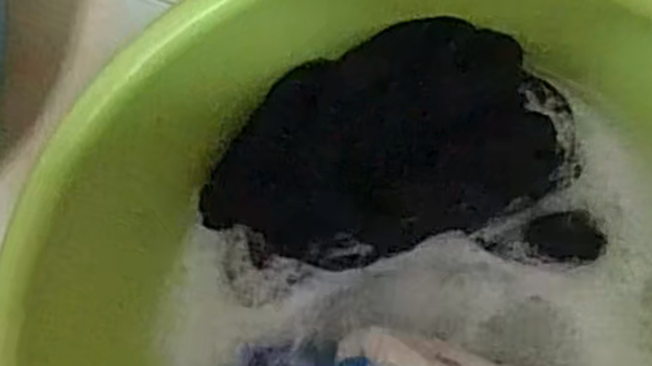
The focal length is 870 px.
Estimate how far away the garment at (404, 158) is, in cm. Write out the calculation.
Endpoints: (205, 181), (581, 168)
Real span ≈ 23.5 cm
Apparent span = √((581 − 205)² + (181 − 168)²) = 376 px
Distance from the camera = focal length × real span / apparent span = 870 × 23.5 / 376 = 54.4 cm
